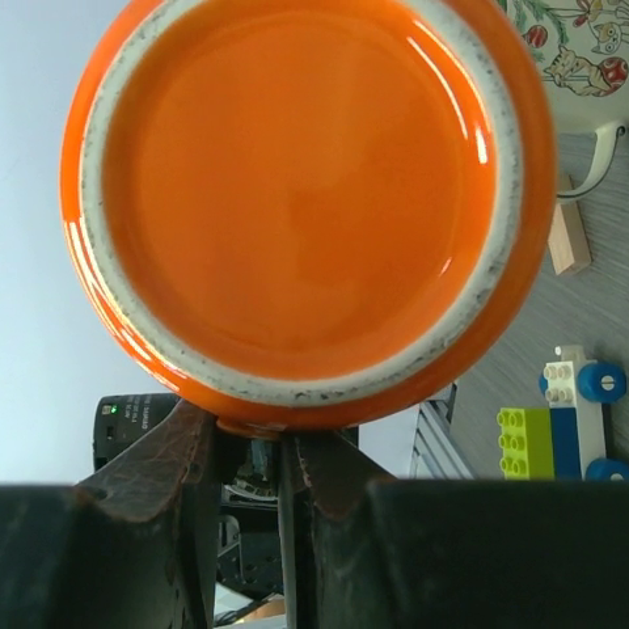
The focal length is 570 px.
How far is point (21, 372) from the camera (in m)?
0.674
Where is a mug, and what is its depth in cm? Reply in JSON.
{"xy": [308, 153], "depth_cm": 9.0}
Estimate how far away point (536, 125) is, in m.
0.085
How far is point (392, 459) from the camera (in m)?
0.791
